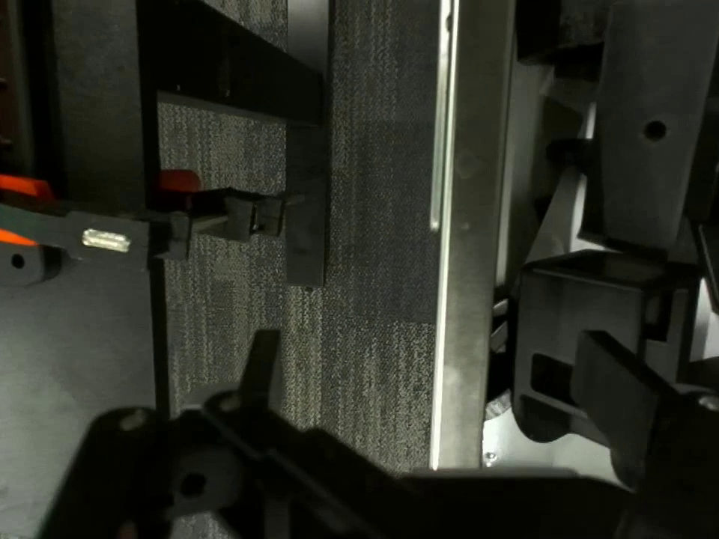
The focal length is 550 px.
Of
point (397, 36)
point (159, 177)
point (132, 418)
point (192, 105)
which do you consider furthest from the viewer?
point (397, 36)

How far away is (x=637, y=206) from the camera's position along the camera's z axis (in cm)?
19.2

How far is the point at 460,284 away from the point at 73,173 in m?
0.18

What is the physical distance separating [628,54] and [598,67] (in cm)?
3.7

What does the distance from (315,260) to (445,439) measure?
2.501 feet

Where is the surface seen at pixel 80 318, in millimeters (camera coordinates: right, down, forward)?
(-134, 24, 256)

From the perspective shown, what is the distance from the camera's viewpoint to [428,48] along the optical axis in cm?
89.2

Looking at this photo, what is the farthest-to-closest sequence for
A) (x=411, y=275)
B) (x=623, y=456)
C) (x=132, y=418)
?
1. (x=411, y=275)
2. (x=623, y=456)
3. (x=132, y=418)

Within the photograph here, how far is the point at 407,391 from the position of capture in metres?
1.02

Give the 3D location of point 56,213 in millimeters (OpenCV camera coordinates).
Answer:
(-114, -21, 201)

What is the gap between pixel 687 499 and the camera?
0.08 metres

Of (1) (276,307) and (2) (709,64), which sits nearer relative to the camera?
(2) (709,64)

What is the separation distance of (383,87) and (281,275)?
0.38m

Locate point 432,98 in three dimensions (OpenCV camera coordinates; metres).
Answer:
(0.118, -0.280, 0.907)

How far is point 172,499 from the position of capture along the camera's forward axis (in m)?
0.11

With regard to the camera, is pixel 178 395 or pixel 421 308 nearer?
pixel 421 308

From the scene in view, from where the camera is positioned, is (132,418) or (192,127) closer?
(132,418)

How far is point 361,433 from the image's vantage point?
1059mm

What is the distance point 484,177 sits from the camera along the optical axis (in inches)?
6.74

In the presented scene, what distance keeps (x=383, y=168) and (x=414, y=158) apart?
2.17 inches

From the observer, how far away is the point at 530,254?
0.24 metres

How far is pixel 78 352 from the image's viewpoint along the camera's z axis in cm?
26.1

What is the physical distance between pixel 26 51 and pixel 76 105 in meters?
0.03
